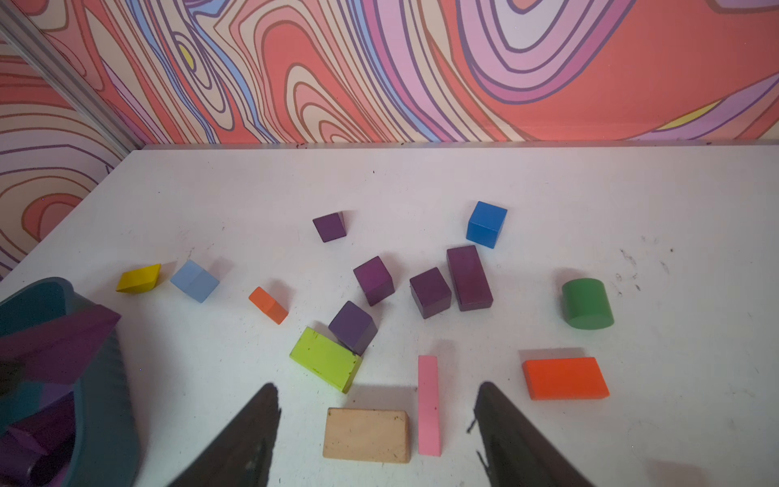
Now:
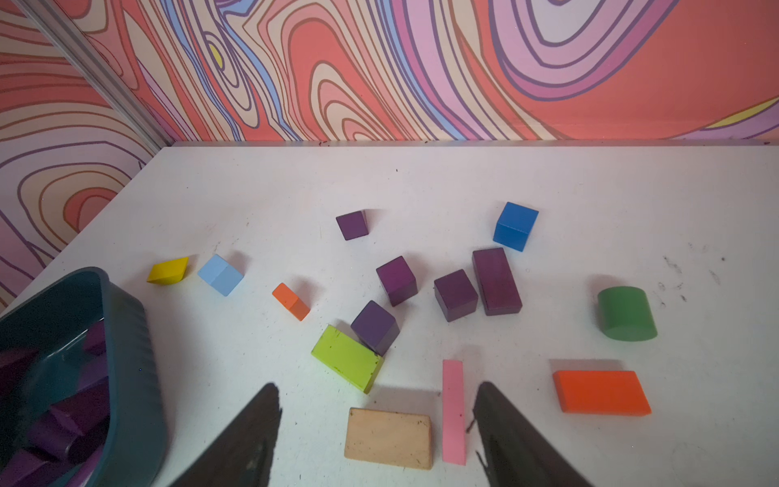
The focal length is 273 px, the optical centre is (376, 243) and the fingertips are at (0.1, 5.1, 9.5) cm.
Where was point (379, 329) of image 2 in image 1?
[357, 329]
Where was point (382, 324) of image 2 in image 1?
[360, 323]
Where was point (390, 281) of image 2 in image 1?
[367, 281]
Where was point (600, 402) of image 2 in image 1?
[564, 388]
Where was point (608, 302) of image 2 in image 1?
[571, 293]
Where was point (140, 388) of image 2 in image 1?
[109, 401]
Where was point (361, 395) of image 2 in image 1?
[340, 395]
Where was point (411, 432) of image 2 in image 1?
[388, 428]
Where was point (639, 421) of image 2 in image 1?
[599, 403]
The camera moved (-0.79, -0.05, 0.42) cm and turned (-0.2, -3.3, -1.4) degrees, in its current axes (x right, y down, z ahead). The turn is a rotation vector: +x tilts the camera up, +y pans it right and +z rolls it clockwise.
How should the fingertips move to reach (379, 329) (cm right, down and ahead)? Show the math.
Match in image 1: (357, 329)
Lens distortion: small
Corrected for the turn = (357, 329) rotated by (0.2, 3.3, 1.4) degrees = (371, 327)
Shift in x = 371 − 379 = -8 px, too small to triangulate
Depth ≈ 23.9 cm
Right of the camera ≈ 0.3 cm
Down from the camera ≈ 7.1 cm
Offset = (right, down, depth) − fingertips = (0.3, 7.1, 23.9) − (0.1, 5.1, 9.5) = (0.2, 2.0, 14.4) cm
If I closed now, would that point be between the fingertips? no
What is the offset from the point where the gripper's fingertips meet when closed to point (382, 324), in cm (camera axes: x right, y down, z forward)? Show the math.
Match in image 1: (360, 323)
Lens distortion: small
Corrected for the turn = (360, 323) rotated by (0.2, 3.3, 1.4) degrees = (374, 322)
Shift in x = 374 − 382 = -8 px, too small to triangulate
Depth ≈ 24.1 cm
Right of the camera ≈ 0.6 cm
Down from the camera ≈ 6.7 cm
Offset = (right, down, depth) − fingertips = (0.6, 6.7, 24.1) − (0.1, 5.1, 9.5) = (0.5, 1.6, 14.6) cm
If I closed now, would that point be between the fingertips? no
